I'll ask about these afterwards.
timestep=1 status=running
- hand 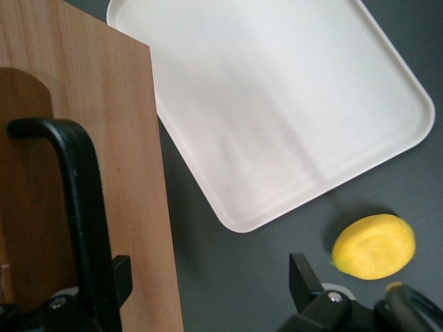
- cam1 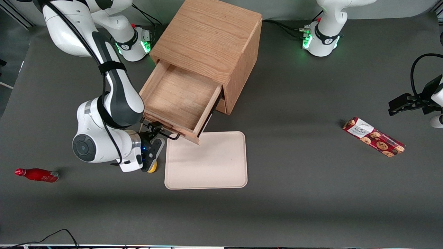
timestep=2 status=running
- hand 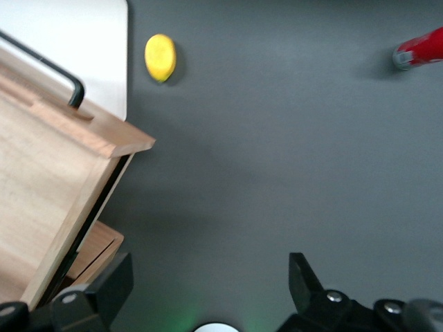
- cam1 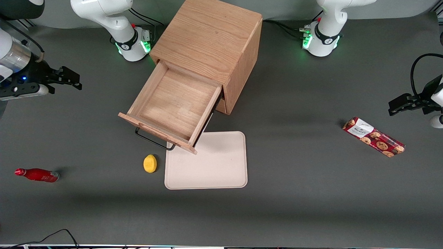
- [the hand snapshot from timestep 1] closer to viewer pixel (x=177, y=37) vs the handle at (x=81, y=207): the handle at (x=81, y=207)
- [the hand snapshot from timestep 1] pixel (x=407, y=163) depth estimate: 11.0 in
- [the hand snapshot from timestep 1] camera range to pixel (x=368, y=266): 10.6 in
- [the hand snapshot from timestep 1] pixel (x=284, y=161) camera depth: 12.8 in
